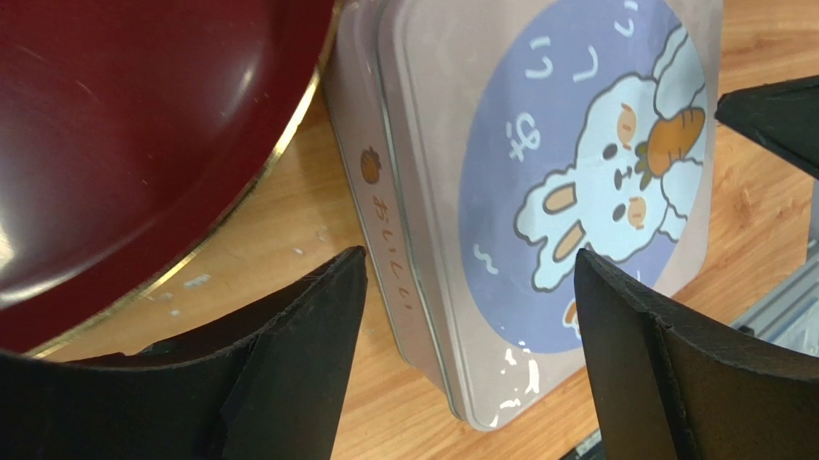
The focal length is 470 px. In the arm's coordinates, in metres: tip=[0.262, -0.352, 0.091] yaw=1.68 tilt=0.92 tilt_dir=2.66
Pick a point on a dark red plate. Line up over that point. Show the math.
Dark red plate: at (166, 30)
Spot straight below the gripper: (433, 248)
Error right in the image ~ -0.071 m
Error up in the image ~ 0.073 m
Image right, in the arm's axes = (cos(yaw), sin(yaw)) = (cos(1.68), sin(1.68)) = (-0.109, 0.994)
Image up, in the arm's axes = (-sin(yaw), cos(yaw)) = (-0.994, -0.109)
Move = error right * image right + error up * image up = -0.071 * (-0.109, 0.994) + 0.073 * (-0.994, -0.109) = (-0.065, -0.079) m
Goal = tip + move = (0.262, -0.352) + (-0.065, -0.079) = (0.197, -0.431) m
Length of the move = sqrt((-0.065)**2 + (-0.079)**2) = 0.102 m
Lined up to begin with (within 0.02 m)? 0.102 >= 0.02, so no
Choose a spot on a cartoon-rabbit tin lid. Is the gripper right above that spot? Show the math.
Cartoon-rabbit tin lid: at (548, 51)
Spot straight below the gripper: (433, 248)
Error right in the image ~ 0.044 m
Error up in the image ~ 0.071 m
Image right, in the arm's axes = (cos(yaw), sin(yaw)) = (cos(1.68), sin(1.68)) = (-0.109, 0.994)
Image up, in the arm's axes = (-sin(yaw), cos(yaw)) = (-0.994, -0.109)
Move = error right * image right + error up * image up = 0.044 * (-0.109, 0.994) + 0.071 * (-0.994, -0.109) = (-0.075, 0.036) m
Goal = tip + move = (0.262, -0.352) + (-0.075, 0.036) = (0.187, -0.316) m
Length of the move = sqrt((-0.075)**2 + 0.036**2) = 0.083 m
Lined up (within 0.02 m)? 0.083 >= 0.02, so no
